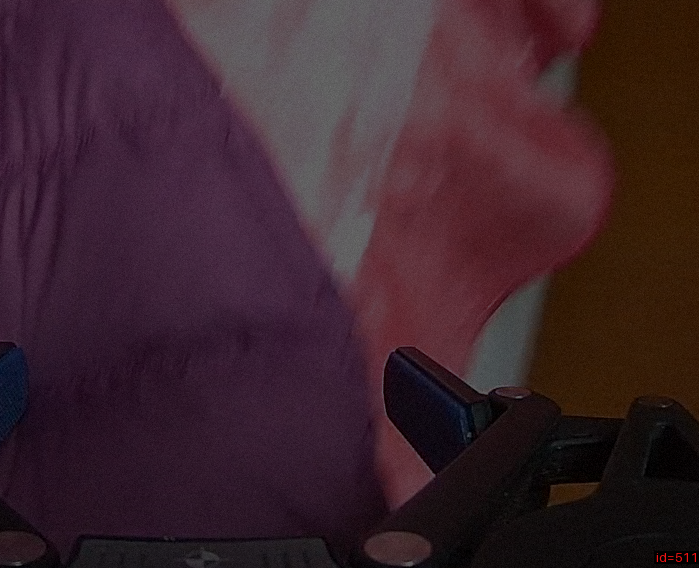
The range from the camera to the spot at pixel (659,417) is 3.4 in.
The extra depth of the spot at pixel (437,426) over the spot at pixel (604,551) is 2.0 in.
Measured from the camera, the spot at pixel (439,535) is 2.6 in away.
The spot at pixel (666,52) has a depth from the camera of 28.3 in.
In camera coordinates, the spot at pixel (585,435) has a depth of 3.5 in.
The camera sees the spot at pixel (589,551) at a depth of 2.4 in.
